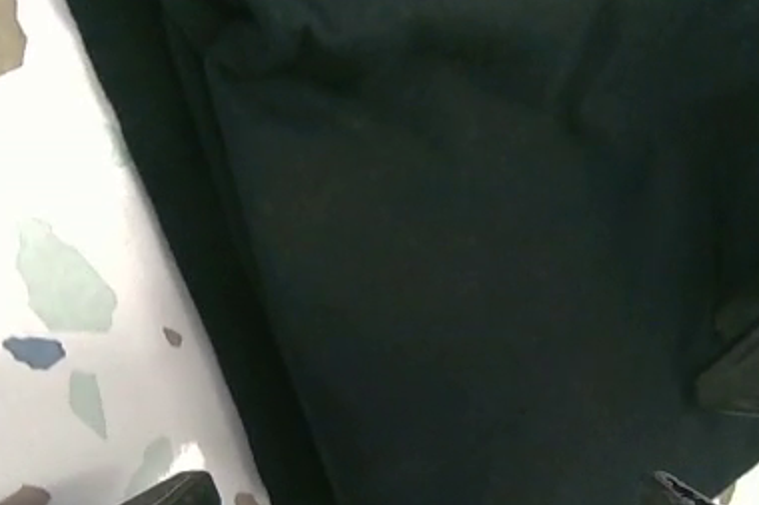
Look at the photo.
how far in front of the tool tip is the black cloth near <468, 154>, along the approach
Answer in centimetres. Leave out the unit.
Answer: 9.4
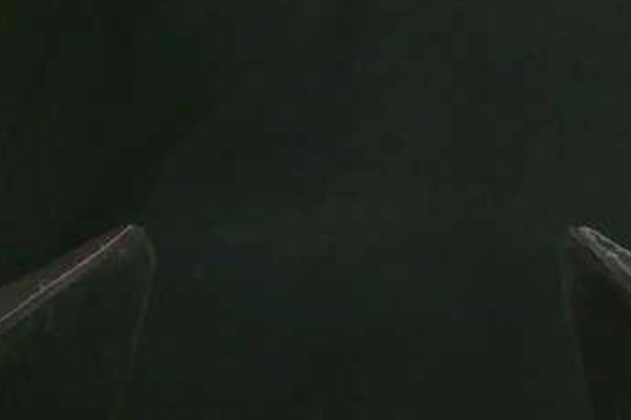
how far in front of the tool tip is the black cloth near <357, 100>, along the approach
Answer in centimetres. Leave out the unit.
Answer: 14.5
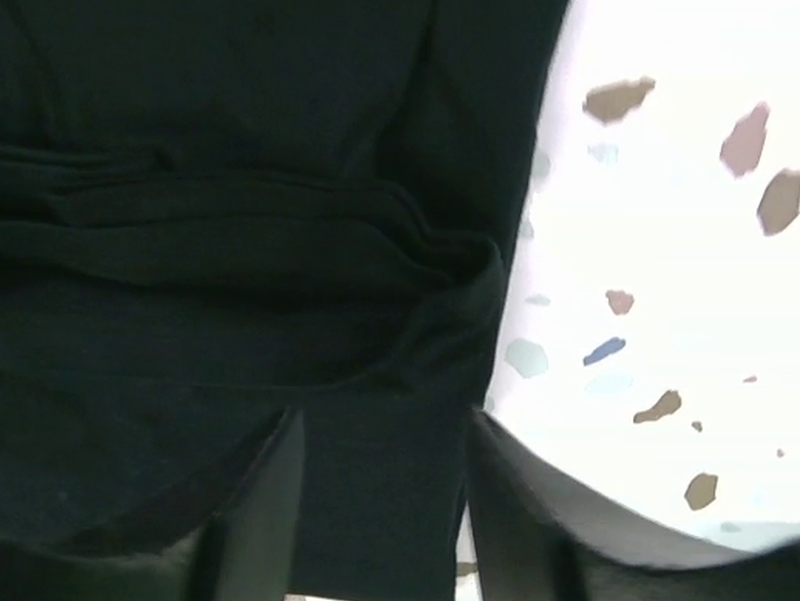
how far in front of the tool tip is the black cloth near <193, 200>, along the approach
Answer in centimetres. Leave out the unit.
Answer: 7.4
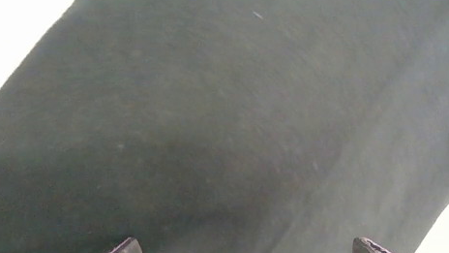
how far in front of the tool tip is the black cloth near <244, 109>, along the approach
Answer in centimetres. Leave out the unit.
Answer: 4.3
